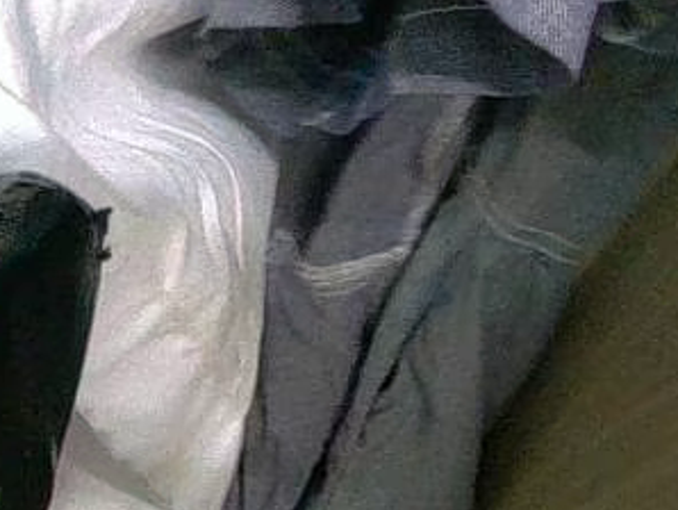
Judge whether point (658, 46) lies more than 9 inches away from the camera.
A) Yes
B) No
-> B) No
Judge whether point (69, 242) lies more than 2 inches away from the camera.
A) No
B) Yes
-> B) Yes
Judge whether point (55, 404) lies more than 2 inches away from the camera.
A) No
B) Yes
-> B) Yes
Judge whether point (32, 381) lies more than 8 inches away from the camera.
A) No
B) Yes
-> A) No
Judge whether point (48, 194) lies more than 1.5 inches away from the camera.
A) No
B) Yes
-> B) Yes
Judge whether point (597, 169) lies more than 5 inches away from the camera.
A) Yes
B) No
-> A) Yes
